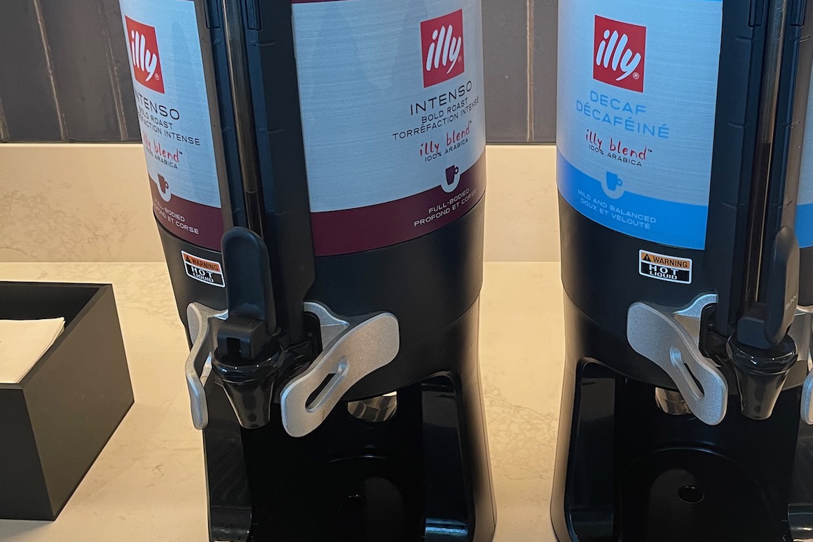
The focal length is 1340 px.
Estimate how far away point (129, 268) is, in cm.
137.5
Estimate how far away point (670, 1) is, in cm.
71.8
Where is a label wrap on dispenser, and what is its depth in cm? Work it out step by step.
Pixel: (345, 90)
Opposite edges: (134, 90), (479, 95)
Span in the image = sqrt((479 - 134)**2 + (95 - 90)**2) = 345 px
Actual span ~ 19.3 cm
Distance = focal length * actual span / span in the image = 1340 * 19.3 / 345 = 75.0 cm
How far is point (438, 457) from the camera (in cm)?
91.2
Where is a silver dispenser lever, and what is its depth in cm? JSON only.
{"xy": [704, 373], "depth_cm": 76.8}
